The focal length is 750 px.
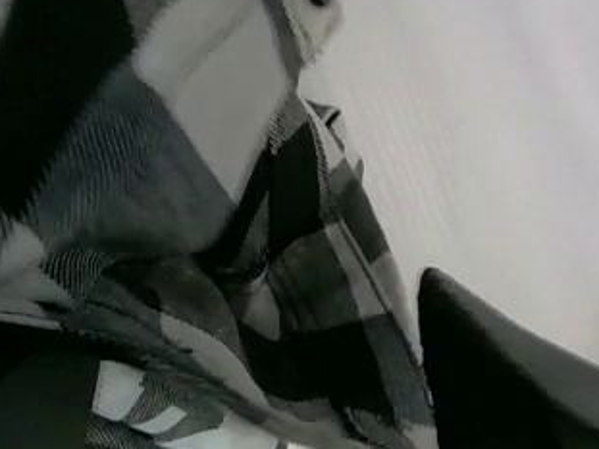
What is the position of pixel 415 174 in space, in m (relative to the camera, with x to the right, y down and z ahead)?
(0.046, -0.021, 0.308)

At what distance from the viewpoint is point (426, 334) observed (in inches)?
5.63

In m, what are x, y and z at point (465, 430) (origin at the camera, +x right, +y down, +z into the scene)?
(0.025, 0.031, 0.116)

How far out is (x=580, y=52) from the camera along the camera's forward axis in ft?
1.169

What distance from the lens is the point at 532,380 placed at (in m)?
0.092

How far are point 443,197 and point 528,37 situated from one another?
90 millimetres

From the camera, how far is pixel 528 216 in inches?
13.18

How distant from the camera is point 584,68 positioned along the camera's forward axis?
357 mm

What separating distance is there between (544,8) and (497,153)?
2.98 inches

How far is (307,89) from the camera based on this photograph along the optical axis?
11.26 inches

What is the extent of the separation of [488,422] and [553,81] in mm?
275

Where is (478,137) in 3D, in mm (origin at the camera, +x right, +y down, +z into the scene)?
(76, -37, 324)

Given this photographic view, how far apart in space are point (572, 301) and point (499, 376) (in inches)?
10.36

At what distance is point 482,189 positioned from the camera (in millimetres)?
324

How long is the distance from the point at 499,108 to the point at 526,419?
26.0 centimetres

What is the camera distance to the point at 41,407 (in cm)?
10.7

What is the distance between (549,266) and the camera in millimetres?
338

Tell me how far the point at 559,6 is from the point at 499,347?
292 millimetres
